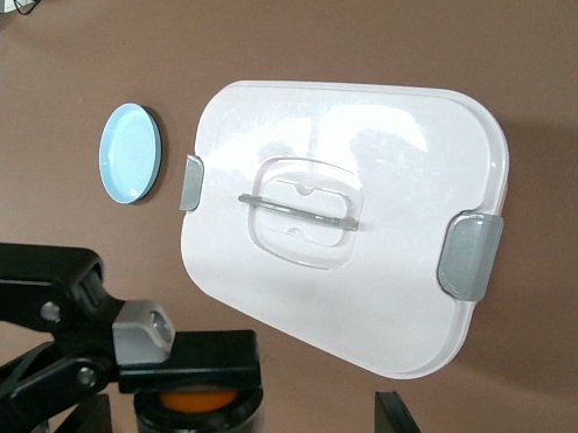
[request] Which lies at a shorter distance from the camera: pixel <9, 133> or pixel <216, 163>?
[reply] pixel <216, 163>
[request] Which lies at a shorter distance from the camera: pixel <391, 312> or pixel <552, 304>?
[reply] pixel <391, 312>
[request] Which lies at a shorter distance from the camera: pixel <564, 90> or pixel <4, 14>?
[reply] pixel <564, 90>
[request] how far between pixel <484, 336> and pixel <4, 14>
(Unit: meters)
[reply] roughly 1.426 m
